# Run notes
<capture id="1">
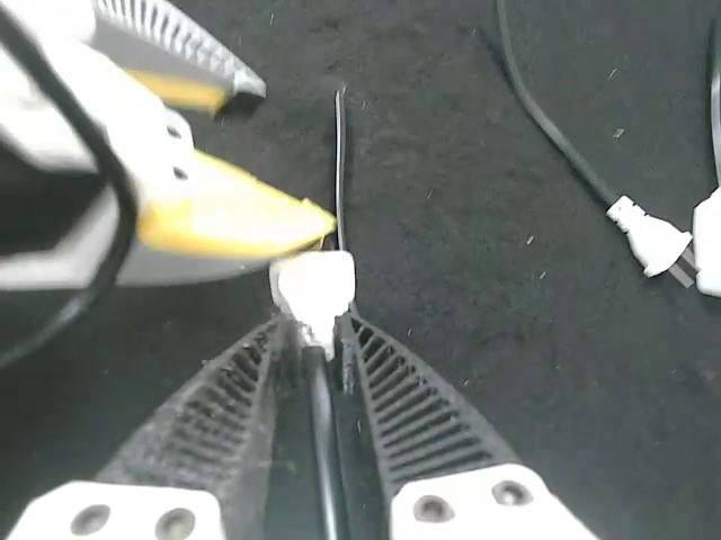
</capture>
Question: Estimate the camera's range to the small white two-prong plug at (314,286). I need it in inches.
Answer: approx. 5.2 inches

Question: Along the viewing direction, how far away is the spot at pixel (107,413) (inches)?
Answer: approx. 7.5 inches

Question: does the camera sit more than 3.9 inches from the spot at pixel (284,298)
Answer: yep

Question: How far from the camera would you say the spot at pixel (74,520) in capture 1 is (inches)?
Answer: approx. 2.8 inches

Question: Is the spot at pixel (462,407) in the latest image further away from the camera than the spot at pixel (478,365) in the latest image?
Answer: nope

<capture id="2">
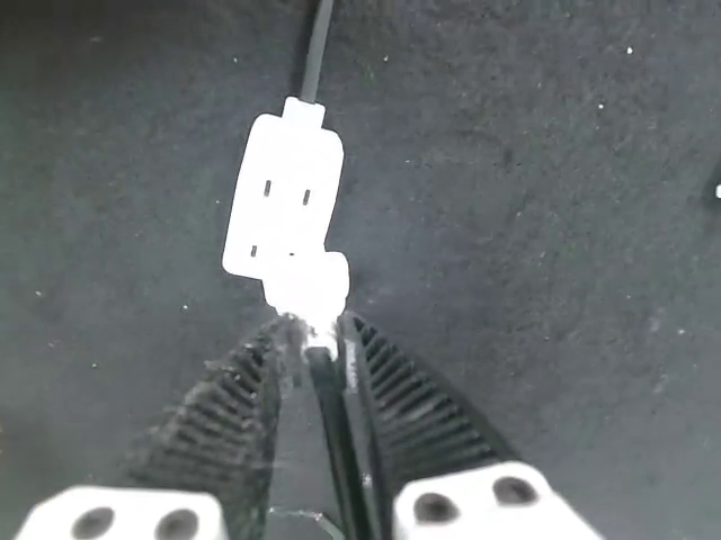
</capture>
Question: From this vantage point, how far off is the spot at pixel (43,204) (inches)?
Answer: approx. 6.5 inches

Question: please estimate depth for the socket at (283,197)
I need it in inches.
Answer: approx. 6.6 inches

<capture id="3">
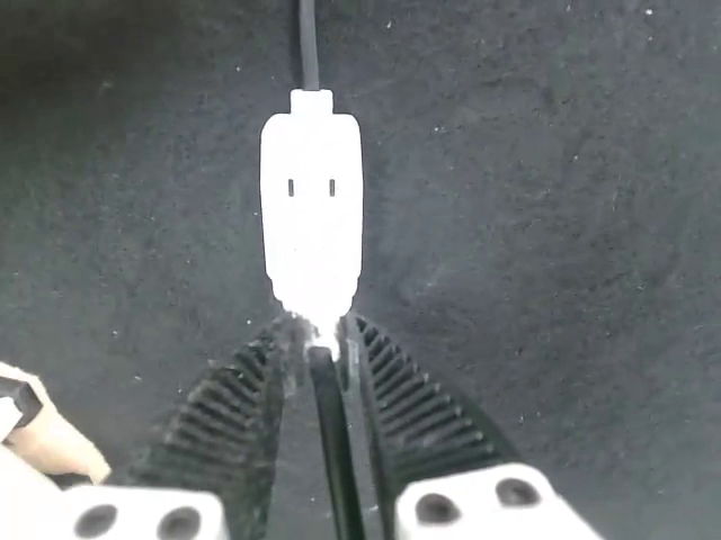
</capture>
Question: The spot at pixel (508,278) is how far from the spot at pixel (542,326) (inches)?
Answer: approx. 1.0 inches

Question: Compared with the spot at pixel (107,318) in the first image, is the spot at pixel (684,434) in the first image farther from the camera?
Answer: yep

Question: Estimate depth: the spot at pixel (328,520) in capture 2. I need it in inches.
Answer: approx. 9.6 inches

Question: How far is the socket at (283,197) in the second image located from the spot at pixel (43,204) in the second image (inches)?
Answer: approx. 3.0 inches

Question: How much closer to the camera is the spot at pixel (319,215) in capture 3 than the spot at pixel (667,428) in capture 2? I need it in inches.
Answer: 4.0 inches

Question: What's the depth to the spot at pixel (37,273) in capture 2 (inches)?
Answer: approx. 6.8 inches

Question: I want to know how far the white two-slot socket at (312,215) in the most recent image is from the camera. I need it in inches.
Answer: approx. 5.4 inches

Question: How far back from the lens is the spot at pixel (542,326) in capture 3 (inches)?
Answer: approx. 7.6 inches

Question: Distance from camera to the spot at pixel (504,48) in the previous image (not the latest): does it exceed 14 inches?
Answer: nope

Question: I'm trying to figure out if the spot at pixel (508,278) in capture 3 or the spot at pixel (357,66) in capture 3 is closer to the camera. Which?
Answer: the spot at pixel (357,66) in capture 3

